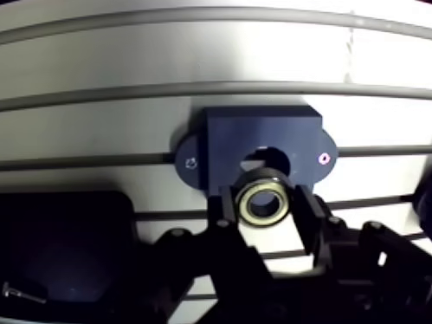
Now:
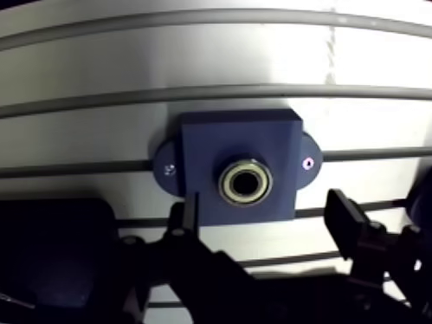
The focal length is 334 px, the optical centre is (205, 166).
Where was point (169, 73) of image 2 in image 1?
[194, 67]
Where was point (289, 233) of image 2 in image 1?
hidden
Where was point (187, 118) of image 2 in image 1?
[212, 111]
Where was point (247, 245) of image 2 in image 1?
[261, 238]
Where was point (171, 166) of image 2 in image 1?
[193, 160]
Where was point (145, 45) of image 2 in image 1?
[171, 39]
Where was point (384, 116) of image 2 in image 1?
[396, 114]
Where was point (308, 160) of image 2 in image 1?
[324, 155]
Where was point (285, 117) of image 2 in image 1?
[306, 113]
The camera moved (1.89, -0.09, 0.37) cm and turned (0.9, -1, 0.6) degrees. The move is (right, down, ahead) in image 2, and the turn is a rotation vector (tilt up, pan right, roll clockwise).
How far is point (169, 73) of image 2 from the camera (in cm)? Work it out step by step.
In image 1: (194, 67)
Lens distortion: small
With the camera's turn undone = (194, 67) rotated by (-0.9, 1, -0.6) degrees = (199, 73)
Shift in x = 199 - 169 = 30 px
Pixels from centre = 199 - 205 = -6 px
Depth = (focal length · move right - pixels from centre · move ahead) / shift = (334 · 1.89 - (-6) · 0.37) / 30 = (631.26 - (-2.22)) / 30 = 633.48 / 30 = 21.1 cm
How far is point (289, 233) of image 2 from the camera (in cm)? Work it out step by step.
In image 1: hidden, so can't triangulate
Depth by eye ≈ 26.7 cm
